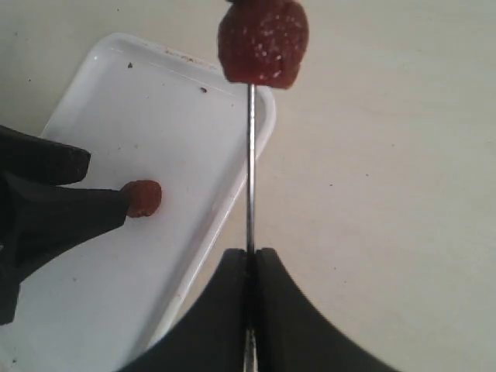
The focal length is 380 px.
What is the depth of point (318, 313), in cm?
8.1
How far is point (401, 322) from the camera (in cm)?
19.0
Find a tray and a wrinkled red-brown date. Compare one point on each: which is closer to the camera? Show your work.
Tray: at (156, 114), depth ≈ 28.9 cm
Wrinkled red-brown date: at (262, 40), depth ≈ 9.4 cm
Compare the depths: 9.4 < 28.9
Closer: wrinkled red-brown date
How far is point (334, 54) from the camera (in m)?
0.245
